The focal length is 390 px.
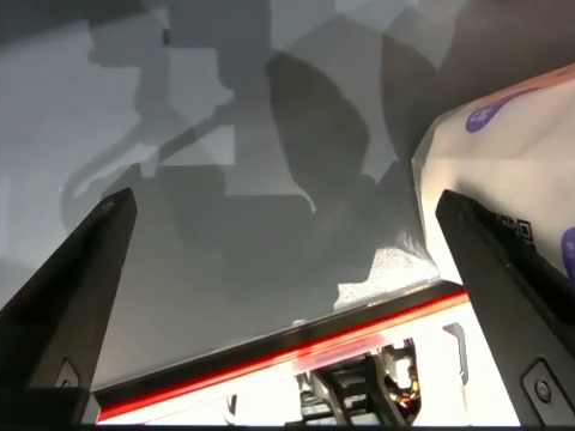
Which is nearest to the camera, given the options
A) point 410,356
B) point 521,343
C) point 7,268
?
point 521,343

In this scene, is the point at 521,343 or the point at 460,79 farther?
the point at 460,79

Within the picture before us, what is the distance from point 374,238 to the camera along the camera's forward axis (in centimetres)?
16.8

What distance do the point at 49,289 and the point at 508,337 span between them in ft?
0.346

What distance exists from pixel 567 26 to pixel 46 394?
0.219m

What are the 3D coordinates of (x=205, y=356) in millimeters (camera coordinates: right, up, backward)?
(-34, -58, -160)

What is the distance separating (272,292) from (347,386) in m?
0.763

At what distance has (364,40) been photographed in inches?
6.40

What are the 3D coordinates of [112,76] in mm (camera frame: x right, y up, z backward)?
(-67, 53, -148)

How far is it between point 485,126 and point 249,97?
8.4 cm

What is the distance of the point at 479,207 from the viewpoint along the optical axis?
0.119 m

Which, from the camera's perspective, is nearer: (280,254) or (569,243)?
(569,243)

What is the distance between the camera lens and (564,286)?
9.0cm

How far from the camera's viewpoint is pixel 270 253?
161 millimetres

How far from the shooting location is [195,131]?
15.4 cm

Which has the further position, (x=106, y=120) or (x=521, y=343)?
(x=106, y=120)

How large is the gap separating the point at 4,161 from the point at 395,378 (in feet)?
2.878

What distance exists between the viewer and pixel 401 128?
0.548ft

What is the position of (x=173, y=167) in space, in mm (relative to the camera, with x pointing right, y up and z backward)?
(-45, 19, -153)

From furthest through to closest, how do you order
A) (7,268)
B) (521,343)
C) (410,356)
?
(410,356) > (7,268) > (521,343)

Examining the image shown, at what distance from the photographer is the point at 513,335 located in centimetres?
9.4

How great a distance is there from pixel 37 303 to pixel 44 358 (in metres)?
0.015

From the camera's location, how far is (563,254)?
101 millimetres
